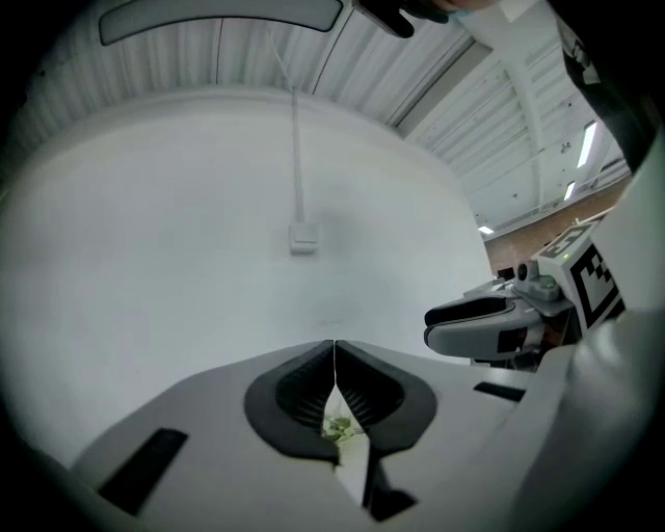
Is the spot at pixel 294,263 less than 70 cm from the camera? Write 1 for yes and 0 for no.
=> 1
